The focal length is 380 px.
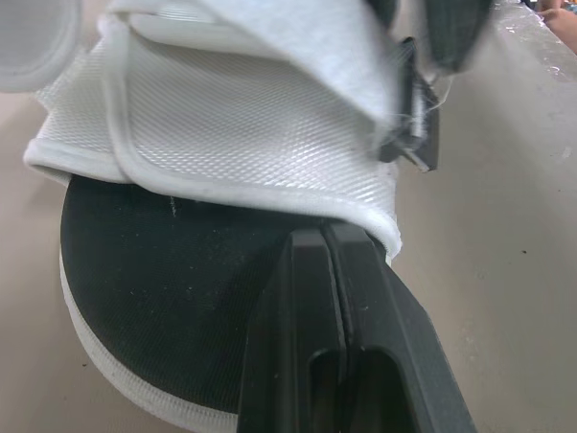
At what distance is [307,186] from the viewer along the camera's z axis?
91mm

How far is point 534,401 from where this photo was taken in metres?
0.095

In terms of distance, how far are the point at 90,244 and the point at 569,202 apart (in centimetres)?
17.0

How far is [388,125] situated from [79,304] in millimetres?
87

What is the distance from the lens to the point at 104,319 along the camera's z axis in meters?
0.092

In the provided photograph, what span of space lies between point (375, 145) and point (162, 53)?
6.7 centimetres

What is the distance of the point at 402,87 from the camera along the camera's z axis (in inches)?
3.39

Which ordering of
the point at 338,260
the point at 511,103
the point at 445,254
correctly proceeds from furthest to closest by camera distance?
the point at 511,103, the point at 445,254, the point at 338,260

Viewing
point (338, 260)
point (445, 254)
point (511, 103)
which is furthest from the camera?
point (511, 103)

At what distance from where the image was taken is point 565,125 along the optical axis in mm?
180

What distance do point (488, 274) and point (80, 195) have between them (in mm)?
130

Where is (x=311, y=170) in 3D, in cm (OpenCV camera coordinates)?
(0.6, -1.2, 9.4)

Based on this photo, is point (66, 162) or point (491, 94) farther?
point (491, 94)

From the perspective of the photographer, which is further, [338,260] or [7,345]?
[7,345]

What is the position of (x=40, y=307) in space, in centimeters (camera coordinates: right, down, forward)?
(-7.5, 2.7, 11.3)

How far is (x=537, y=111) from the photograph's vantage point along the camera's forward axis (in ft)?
0.614

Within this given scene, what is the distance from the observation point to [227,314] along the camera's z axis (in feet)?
0.288

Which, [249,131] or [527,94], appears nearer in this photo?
[249,131]

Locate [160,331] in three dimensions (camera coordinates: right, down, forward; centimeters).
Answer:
(-3.0, 2.7, 8.8)

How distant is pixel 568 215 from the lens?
0.141m

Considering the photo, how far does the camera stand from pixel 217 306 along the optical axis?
0.089m

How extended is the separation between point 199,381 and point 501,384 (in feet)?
0.253

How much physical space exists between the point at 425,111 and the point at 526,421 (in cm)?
8.0
